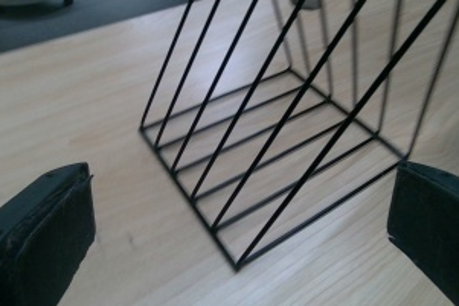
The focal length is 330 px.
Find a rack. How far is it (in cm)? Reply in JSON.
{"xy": [275, 162], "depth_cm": 29.6}
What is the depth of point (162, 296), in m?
0.222
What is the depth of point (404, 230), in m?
0.086
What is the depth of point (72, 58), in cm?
39.0
